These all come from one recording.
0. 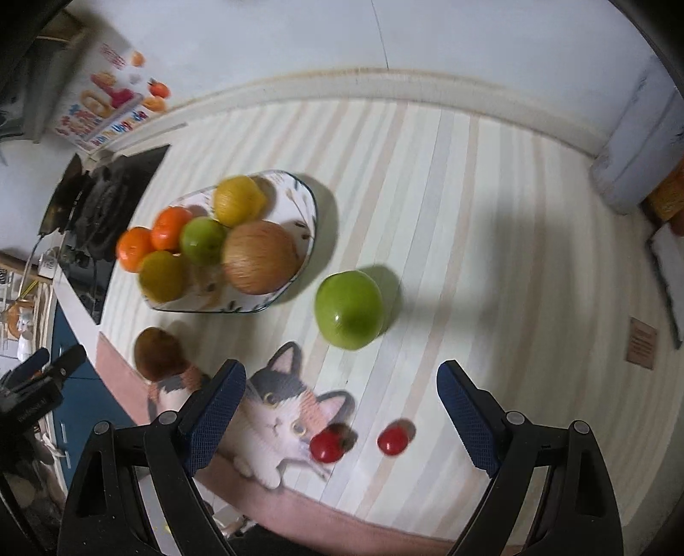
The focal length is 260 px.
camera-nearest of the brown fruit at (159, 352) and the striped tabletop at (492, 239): striped tabletop
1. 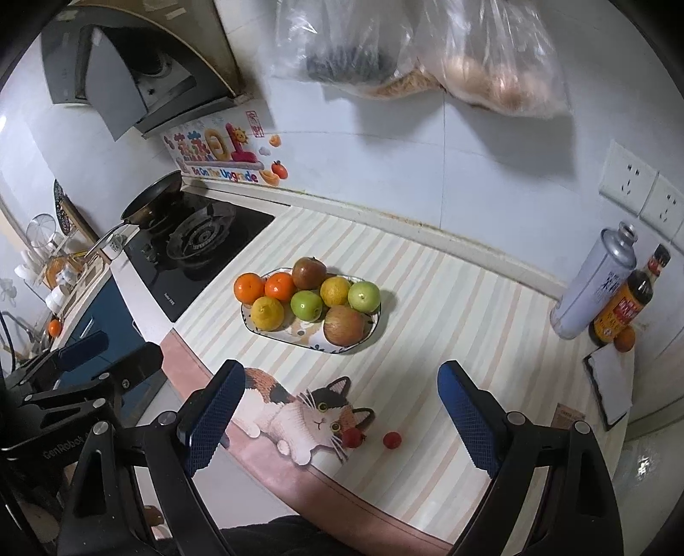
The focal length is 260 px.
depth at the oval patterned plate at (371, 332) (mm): 432
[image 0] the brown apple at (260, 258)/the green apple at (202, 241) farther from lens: green apple
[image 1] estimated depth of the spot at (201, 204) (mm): 898
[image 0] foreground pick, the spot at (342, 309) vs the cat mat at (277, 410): spot at (342, 309)
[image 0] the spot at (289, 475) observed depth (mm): 220
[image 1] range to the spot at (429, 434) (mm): 340
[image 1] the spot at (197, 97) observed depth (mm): 441
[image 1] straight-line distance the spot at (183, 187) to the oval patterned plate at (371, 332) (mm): 1237
